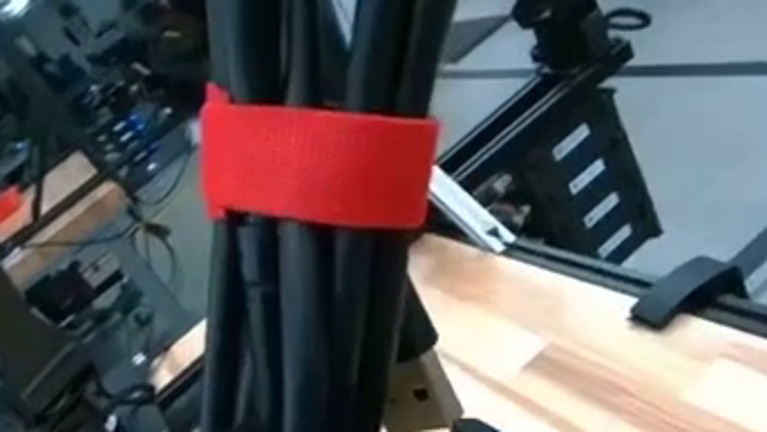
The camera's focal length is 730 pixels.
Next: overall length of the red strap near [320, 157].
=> ~0.029 m
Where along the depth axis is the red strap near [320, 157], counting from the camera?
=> ~0.084 m
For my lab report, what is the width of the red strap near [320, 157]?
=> ~0.013 m
